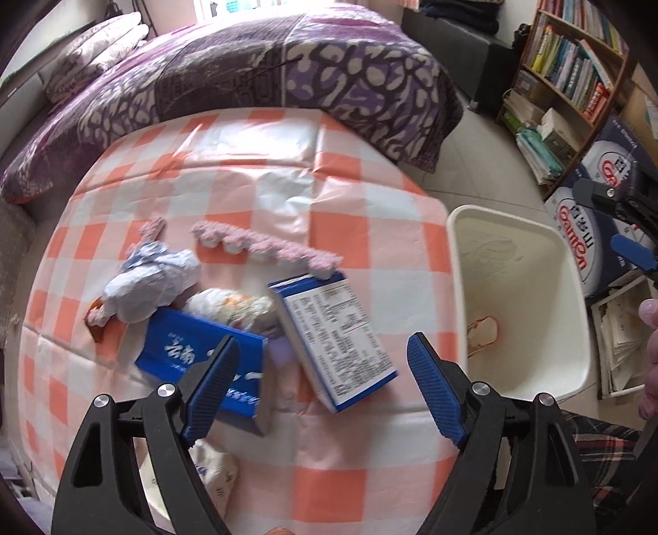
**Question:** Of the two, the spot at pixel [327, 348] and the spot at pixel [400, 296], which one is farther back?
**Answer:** the spot at pixel [400, 296]

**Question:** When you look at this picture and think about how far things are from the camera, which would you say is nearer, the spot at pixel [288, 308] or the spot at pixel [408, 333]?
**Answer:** the spot at pixel [288, 308]

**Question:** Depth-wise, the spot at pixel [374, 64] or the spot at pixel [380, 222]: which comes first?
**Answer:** the spot at pixel [380, 222]

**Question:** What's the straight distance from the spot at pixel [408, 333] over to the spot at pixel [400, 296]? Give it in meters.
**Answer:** ~0.032 m

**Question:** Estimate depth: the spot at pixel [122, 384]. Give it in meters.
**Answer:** ~0.168 m

